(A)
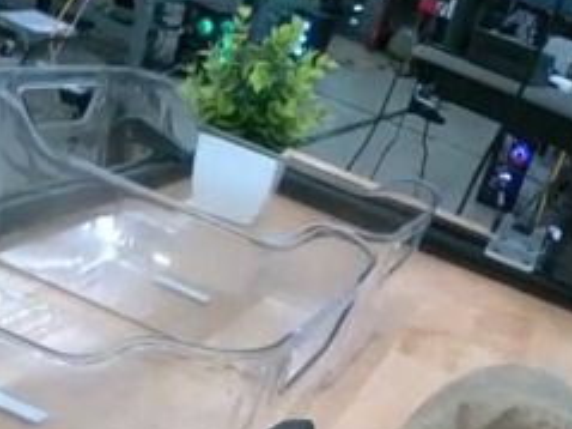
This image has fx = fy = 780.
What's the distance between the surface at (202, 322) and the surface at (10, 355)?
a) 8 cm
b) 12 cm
b
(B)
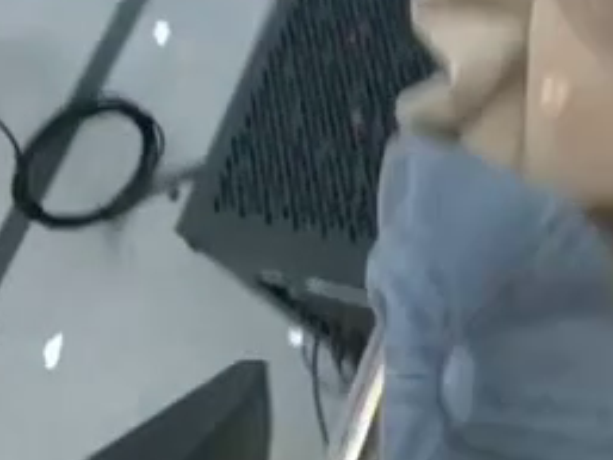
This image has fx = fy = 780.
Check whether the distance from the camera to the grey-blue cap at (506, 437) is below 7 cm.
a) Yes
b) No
b
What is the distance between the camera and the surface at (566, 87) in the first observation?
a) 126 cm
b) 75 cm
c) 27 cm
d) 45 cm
a
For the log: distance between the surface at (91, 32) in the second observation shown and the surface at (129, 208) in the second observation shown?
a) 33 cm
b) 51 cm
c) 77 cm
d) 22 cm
b
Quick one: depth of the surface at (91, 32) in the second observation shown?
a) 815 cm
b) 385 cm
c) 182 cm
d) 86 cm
c
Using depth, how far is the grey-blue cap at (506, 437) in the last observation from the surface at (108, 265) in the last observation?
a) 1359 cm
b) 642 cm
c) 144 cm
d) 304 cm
c
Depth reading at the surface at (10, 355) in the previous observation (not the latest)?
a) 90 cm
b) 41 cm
b
